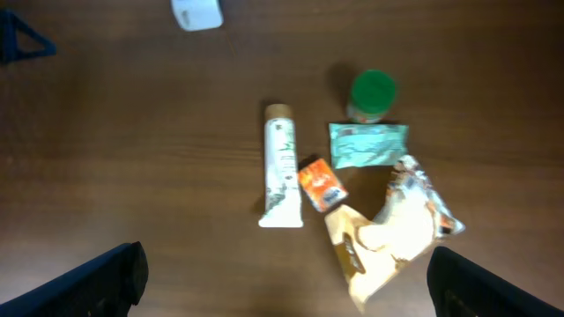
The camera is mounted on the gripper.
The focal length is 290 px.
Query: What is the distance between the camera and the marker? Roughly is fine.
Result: This photo doesn't show any marker.
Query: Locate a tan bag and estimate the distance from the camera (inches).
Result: (387,233), 16 inches
